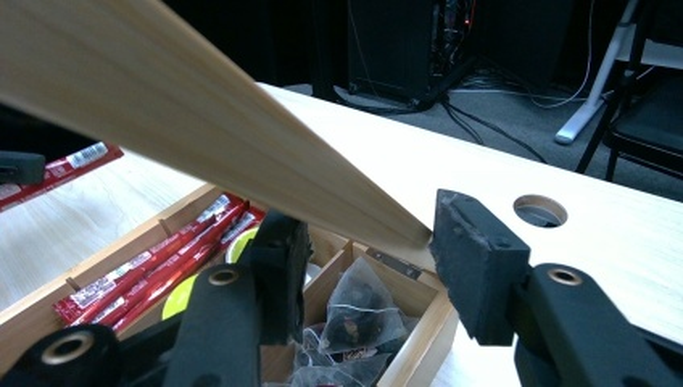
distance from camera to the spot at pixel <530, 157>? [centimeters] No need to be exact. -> 150 cm
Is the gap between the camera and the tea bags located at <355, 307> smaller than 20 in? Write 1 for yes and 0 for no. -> 1
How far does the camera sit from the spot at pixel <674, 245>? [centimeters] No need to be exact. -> 31 cm
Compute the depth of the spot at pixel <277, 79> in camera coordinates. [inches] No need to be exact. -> 68 in
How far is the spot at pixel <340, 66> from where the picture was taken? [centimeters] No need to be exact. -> 177 cm
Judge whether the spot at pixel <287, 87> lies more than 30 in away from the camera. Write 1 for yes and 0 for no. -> 1
